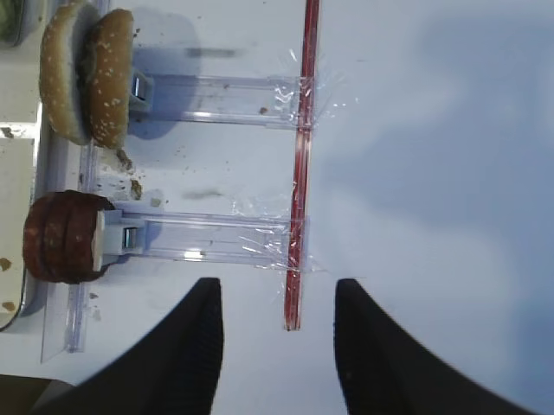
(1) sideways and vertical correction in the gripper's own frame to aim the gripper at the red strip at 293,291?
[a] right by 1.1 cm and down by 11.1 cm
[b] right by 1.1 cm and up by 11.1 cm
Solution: a
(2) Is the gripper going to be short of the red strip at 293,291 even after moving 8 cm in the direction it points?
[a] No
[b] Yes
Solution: b
